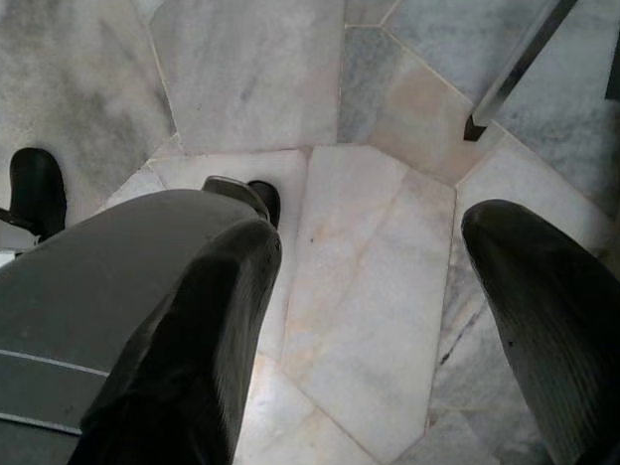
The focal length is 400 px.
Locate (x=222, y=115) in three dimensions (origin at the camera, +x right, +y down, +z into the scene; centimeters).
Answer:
(-13.1, -17.5, 60.4)

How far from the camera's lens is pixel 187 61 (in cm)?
59.0

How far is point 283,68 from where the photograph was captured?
59.3cm

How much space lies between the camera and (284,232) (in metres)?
0.633

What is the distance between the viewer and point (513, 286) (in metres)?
0.079

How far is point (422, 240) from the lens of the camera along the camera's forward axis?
636 mm

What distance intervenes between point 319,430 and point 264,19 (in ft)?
2.151

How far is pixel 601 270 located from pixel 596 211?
27.72 inches

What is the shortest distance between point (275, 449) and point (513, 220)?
2.339 ft

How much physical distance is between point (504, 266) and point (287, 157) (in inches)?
21.68

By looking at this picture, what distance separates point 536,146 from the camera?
618 mm

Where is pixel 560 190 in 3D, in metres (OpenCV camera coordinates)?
(0.396, -0.067, 0.630)

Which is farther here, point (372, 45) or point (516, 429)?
point (516, 429)

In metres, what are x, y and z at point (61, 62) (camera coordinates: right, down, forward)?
(-0.363, -0.249, 0.587)

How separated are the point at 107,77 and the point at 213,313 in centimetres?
64.6

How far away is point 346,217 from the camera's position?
2.063ft

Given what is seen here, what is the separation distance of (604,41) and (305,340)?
0.645 metres

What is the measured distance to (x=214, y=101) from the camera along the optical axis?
1.968 feet

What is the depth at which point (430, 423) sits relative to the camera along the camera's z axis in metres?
0.684
